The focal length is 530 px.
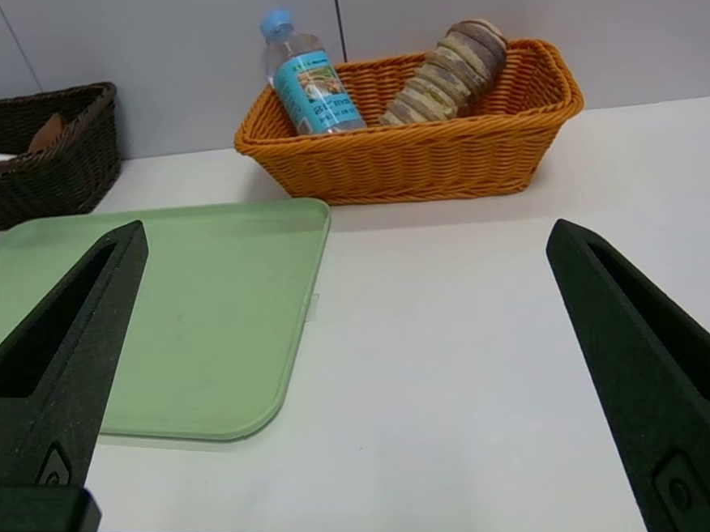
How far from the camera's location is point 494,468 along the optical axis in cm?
28.6

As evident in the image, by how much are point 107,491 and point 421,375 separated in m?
0.204

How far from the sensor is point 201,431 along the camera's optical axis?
31.7cm

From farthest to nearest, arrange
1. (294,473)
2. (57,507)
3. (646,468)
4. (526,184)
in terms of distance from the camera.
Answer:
(526,184) > (294,473) > (646,468) > (57,507)

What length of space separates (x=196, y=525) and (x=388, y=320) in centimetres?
18.5

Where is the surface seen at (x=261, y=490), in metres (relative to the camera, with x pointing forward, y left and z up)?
(0.289, 0.053, -0.125)

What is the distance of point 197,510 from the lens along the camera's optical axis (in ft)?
0.930

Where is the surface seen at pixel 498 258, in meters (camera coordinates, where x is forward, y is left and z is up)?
(0.429, -0.111, 0.006)

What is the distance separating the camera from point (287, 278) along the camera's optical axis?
441 mm

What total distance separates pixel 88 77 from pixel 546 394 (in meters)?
0.623

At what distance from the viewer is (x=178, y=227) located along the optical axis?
534 millimetres

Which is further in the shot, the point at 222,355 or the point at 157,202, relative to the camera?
the point at 157,202

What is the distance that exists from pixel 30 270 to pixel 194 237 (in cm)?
17.5

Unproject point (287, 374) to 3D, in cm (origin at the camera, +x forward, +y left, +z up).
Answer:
(34.9, 4.6, -7.2)

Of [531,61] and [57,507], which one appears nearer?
[57,507]

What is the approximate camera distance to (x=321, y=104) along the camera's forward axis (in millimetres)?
509

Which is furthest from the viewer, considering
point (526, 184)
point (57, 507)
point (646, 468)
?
point (526, 184)

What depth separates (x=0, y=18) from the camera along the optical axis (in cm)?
58.4

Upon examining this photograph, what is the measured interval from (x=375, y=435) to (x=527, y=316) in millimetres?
139

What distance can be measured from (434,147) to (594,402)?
0.228m

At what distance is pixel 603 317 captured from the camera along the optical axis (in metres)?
0.108

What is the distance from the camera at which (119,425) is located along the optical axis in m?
0.332
